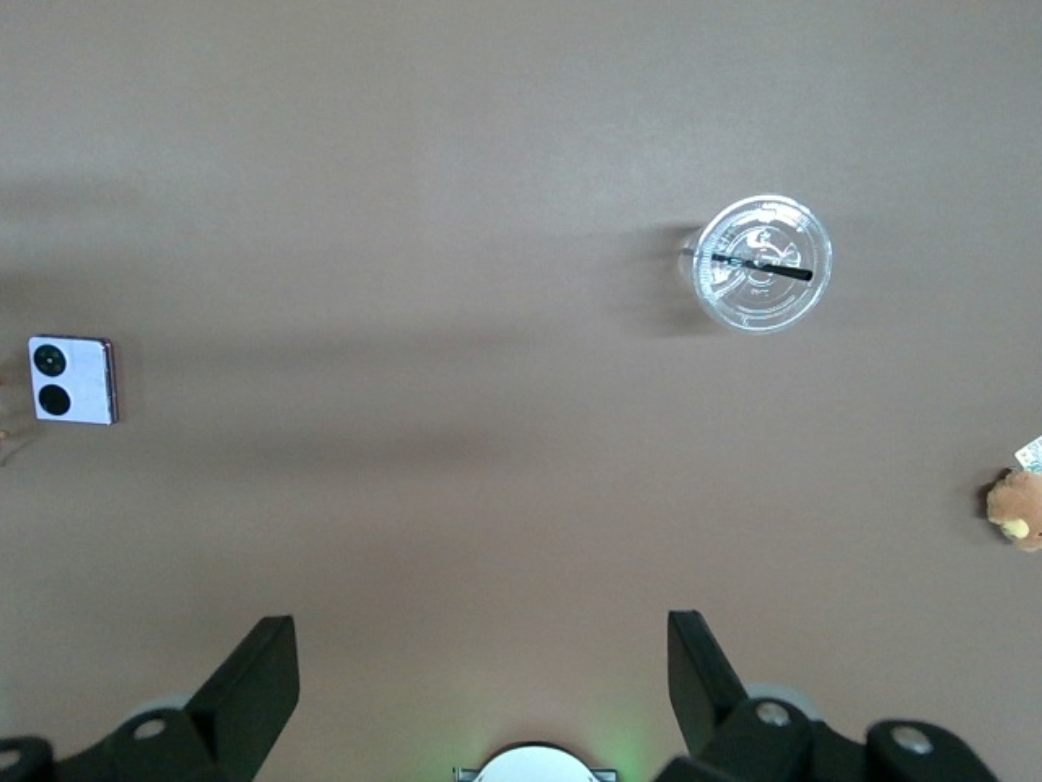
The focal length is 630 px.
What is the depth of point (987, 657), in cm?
66.4
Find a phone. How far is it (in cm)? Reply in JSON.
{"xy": [74, 380], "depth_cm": 60.7}
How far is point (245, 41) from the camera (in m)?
0.552
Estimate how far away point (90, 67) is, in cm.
56.1
